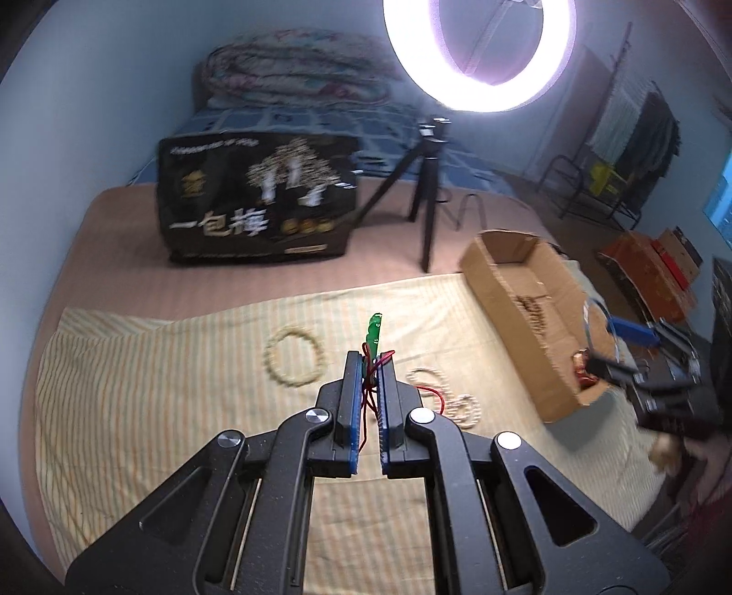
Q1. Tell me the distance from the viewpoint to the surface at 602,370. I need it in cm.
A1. Depth: 13.6cm.

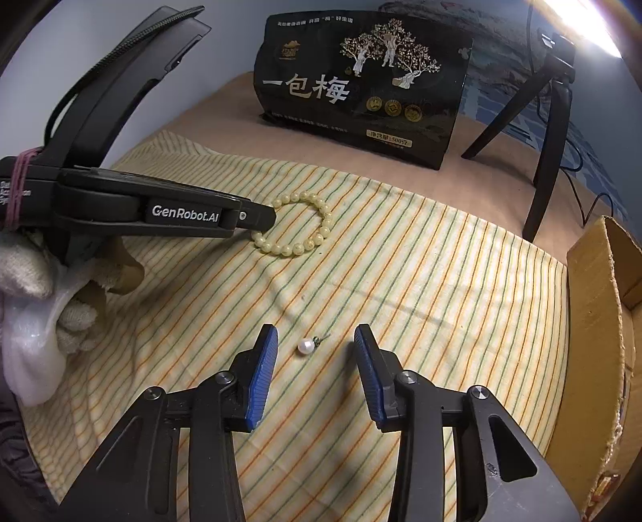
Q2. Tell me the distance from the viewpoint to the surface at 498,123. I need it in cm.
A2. Depth: 17.0cm.

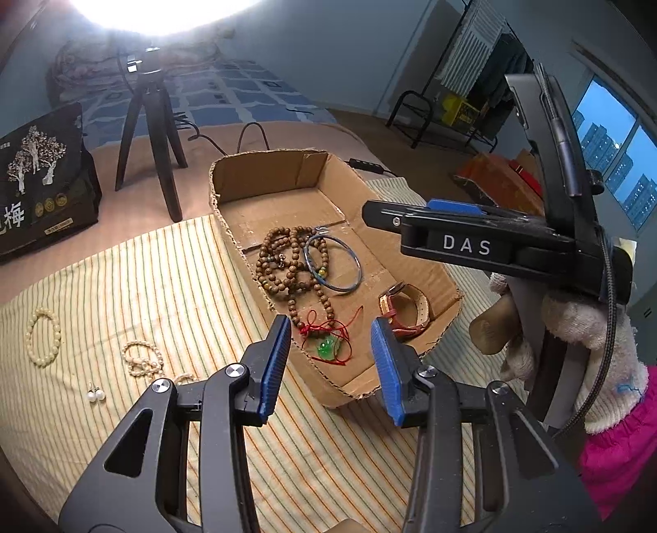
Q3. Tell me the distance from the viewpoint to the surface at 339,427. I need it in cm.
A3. Depth: 17.6cm.

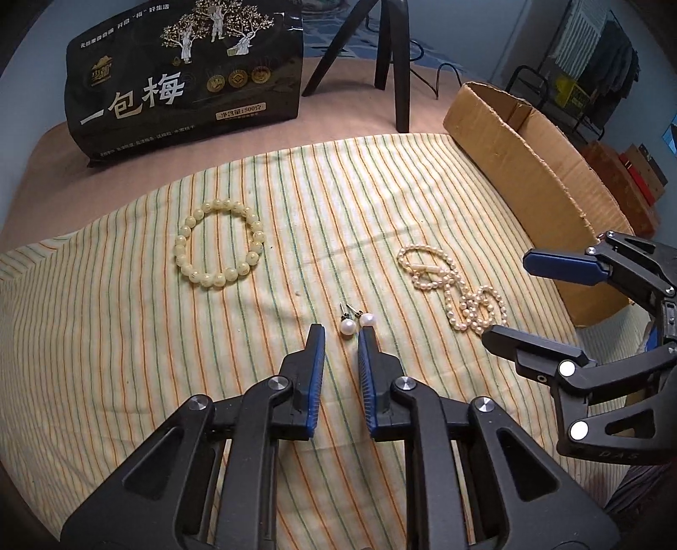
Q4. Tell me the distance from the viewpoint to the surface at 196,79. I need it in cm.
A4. Depth: 15.1cm.

